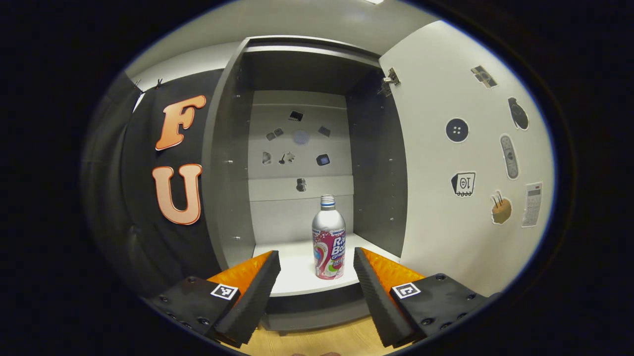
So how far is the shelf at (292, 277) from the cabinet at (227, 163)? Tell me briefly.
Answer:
The shelf at (292, 277) and the cabinet at (227, 163) are 11.2 in apart.
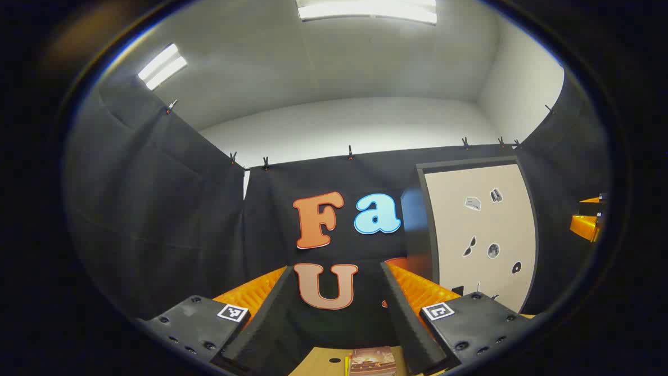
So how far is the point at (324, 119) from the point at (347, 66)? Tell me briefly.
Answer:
The point at (324, 119) and the point at (347, 66) are 30.0 in apart.
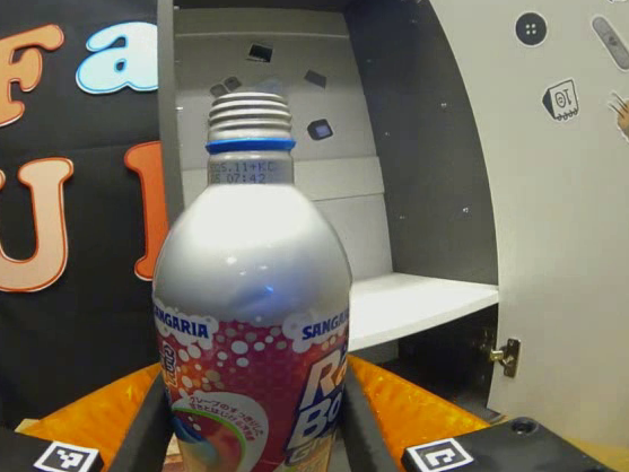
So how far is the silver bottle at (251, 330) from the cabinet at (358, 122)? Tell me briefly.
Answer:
The silver bottle at (251, 330) and the cabinet at (358, 122) are 23.6 in apart.
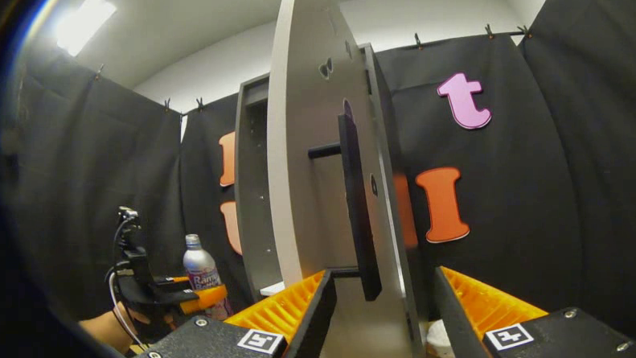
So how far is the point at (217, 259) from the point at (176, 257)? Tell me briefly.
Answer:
The point at (217, 259) and the point at (176, 257) are 6.1 in apart.
